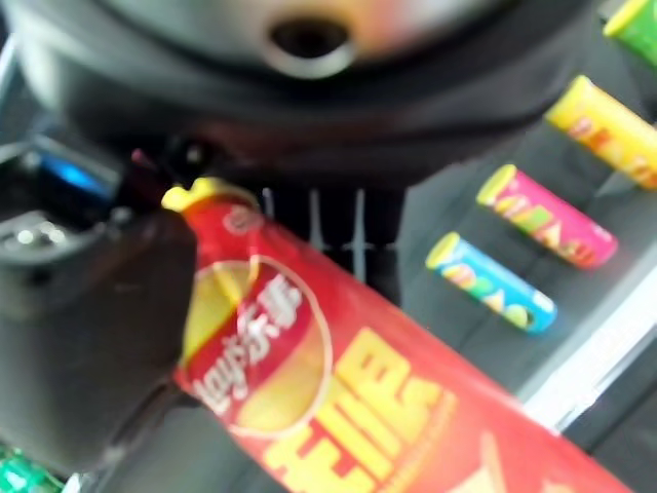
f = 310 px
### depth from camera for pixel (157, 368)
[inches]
roughly 2.9 in

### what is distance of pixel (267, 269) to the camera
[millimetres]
roughly 83 mm

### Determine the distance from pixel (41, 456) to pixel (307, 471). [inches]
roughly 2.3 in

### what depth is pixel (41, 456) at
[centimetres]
roughly 6.5 cm

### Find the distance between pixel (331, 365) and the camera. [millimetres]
roughly 77 mm

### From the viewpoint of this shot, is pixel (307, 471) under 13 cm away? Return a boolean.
true

